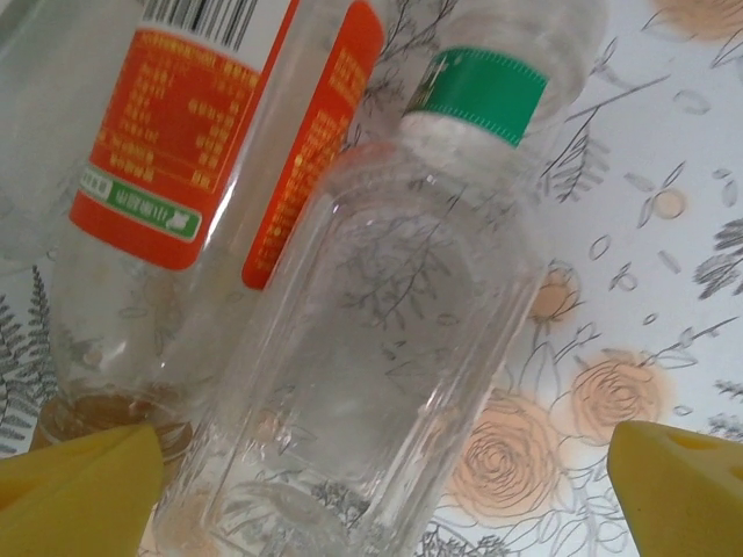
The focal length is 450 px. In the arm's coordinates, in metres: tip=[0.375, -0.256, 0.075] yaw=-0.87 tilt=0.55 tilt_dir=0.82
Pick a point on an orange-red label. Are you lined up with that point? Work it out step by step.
Orange-red label: at (175, 129)
Spot straight below the gripper: (384, 442)
Gap right in the image ≈ -0.043 m
Gap up in the image ≈ 0.067 m
Image right, in the arm's axes = (cos(yaw), sin(yaw)) = (cos(-0.87), sin(-0.87)) = (0.645, -0.764)
Image up, in the arm's axes = (-sin(yaw), cos(yaw)) = (0.764, 0.645)
Move = gap right × image right + gap up × image up = -0.043 × (0.645, -0.764) + 0.067 × (0.764, 0.645) = (0.023, 0.076) m
Goal = tip + move = (0.375, -0.256) + (0.023, 0.076) = (0.398, -0.180) m
Length of the move = √(0.023² + 0.076²) = 0.079 m
Lined up (within 0.02 m)? 0.079 ≥ 0.02, so no
